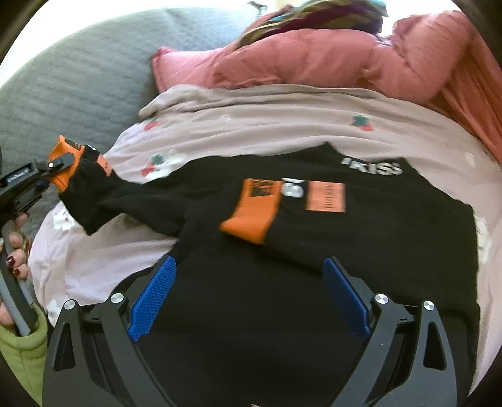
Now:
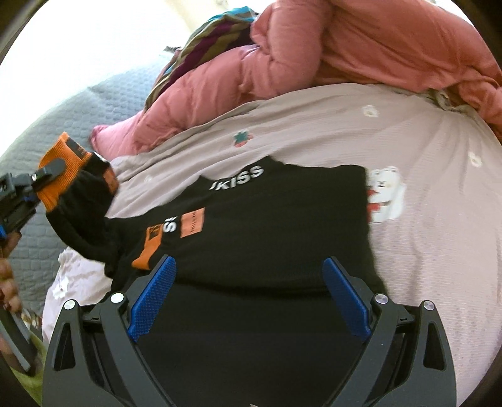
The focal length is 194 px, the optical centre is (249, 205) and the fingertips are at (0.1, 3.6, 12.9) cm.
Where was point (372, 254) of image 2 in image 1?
[476, 290]
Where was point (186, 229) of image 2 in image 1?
[317, 201]
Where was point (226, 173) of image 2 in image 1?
[354, 153]
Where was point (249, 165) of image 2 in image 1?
[388, 158]
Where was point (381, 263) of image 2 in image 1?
[479, 299]
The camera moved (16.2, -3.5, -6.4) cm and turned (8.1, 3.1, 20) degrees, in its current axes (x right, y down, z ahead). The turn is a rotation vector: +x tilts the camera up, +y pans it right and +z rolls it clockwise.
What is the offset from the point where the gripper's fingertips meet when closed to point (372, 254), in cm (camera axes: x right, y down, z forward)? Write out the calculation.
Same point in image 1: (476, 290)
Lens distortion: too large to triangulate
Estimated depth: about 15.0 cm
Right of the camera: about 11.5 cm
Down from the camera: about 4.6 cm
Offset = (right, down, depth) - fingertips = (11.5, 4.6, 15.0) - (0.1, 3.6, 12.9) = (11.4, 1.0, 2.1) cm
Would closing now pinch that exact spot? no
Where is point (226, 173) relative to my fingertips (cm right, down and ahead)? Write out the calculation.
Same point in image 1: (354, 153)
Lens distortion: too large to triangulate
Estimated depth: about 34.1 cm
Right of the camera: about -4.1 cm
Down from the camera: about -5.8 cm
Offset = (right, down, depth) - fingertips = (-4.1, -5.8, 34.1) - (0.1, 3.6, 12.9) = (-4.2, -9.4, 21.2) cm
Would closing now pinch that exact spot? no
